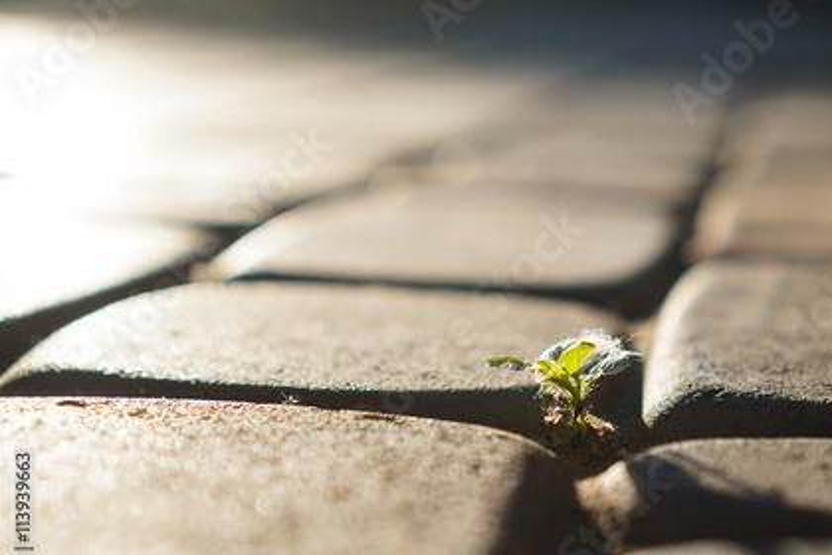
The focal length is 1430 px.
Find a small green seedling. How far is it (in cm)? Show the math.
Position in the image: (573, 377)
Edges: (490, 365), (640, 355)
Size in pixels = sqrt((640 - 490)**2 + (365 - 355)**2) = 150 px
Real size ~ 3.0 cm
Depth = focal length * real size / size in pixels = 1430 * 3.0 / 150 = 28.6 cm
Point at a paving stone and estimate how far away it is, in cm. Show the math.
Position in the image: (472, 242)
Edges: (222, 254), (674, 242)
Size in pixels = sqrt((674 - 222)**2 + (254 - 242)**2) = 452 px
Real size ~ 12.7 cm
Depth = focal length * real size / size in pixels = 1430 * 12.7 / 452 = 40.2 cm
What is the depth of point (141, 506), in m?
0.240
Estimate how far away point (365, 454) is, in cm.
25.6
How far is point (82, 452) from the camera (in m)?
0.254
